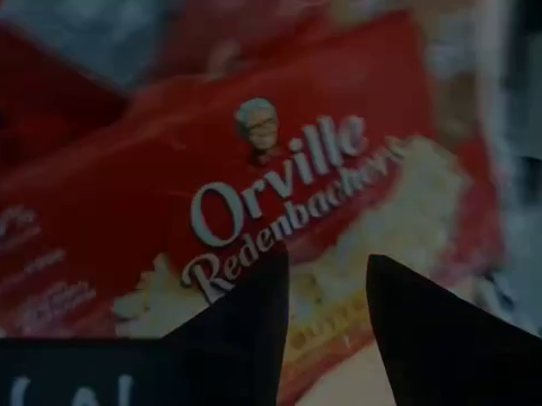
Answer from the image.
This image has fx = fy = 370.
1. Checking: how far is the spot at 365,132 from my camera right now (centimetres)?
11.8
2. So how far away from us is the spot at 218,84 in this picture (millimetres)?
104
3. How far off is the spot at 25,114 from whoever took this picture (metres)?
0.093
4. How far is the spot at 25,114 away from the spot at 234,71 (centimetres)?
5.3
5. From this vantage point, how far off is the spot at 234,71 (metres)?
0.106
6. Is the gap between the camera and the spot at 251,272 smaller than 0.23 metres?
yes
